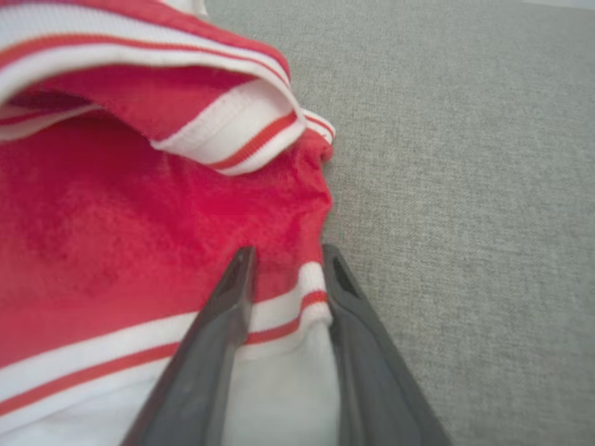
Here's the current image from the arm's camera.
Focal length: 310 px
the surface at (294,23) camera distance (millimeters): 197
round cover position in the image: not visible
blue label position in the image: no blue label in this image
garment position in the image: (86,217)
